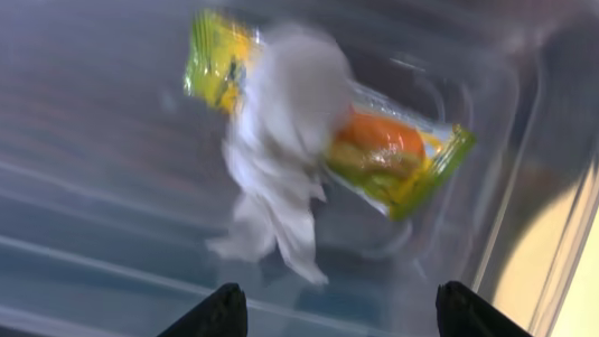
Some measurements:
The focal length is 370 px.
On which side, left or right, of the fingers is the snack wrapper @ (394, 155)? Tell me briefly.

To grasp the snack wrapper @ (394, 155), the jaws have to slide right.

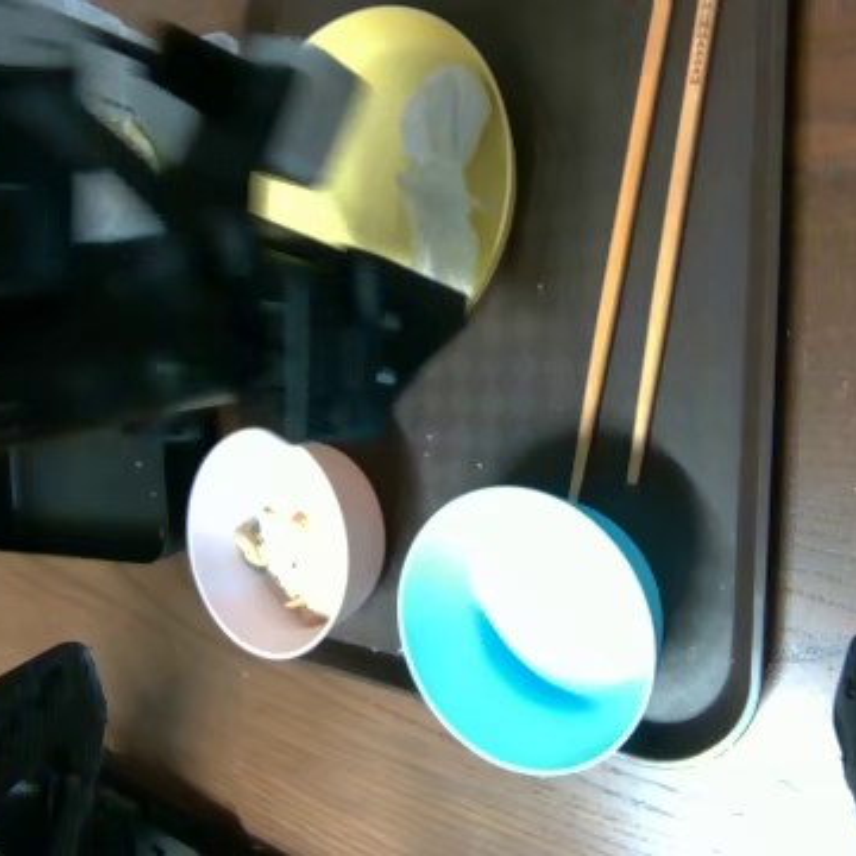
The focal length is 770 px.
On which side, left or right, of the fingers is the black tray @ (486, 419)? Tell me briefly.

To grasp the black tray @ (486, 419), the jaws have to slide right.

